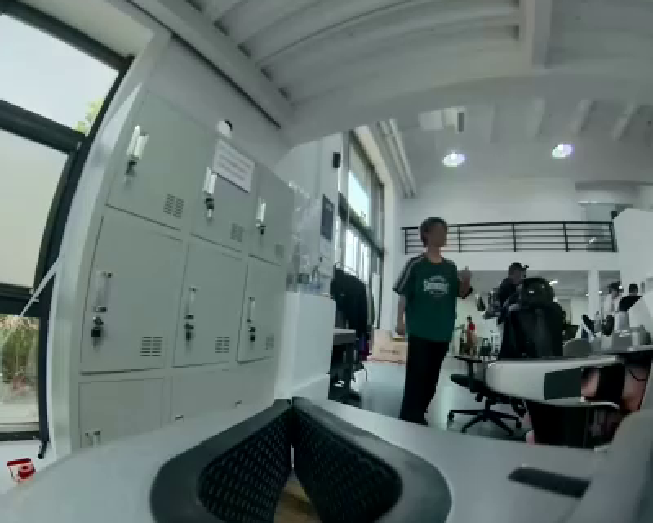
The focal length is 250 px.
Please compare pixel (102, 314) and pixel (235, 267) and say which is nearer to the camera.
pixel (102, 314)

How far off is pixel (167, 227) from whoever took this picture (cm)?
66.8 cm

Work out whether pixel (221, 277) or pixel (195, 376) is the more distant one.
pixel (221, 277)

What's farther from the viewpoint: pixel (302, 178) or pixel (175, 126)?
pixel (302, 178)

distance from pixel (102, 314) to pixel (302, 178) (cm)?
213.1 cm

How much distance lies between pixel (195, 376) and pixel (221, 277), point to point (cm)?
37.9 cm

